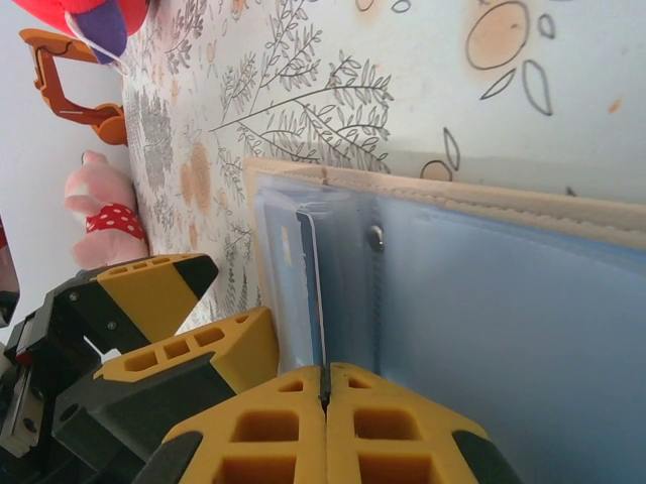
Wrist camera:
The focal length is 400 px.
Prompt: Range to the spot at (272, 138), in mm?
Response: 158 mm, roughly.

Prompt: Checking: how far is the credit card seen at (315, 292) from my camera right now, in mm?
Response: 106 mm, roughly.

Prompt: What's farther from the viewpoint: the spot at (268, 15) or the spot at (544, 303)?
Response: Probably the spot at (268, 15).

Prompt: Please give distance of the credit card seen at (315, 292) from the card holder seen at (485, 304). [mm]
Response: Looks like 43 mm.

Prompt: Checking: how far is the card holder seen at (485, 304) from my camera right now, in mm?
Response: I'd say 80 mm.

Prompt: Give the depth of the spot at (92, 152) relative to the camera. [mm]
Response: That's 558 mm.

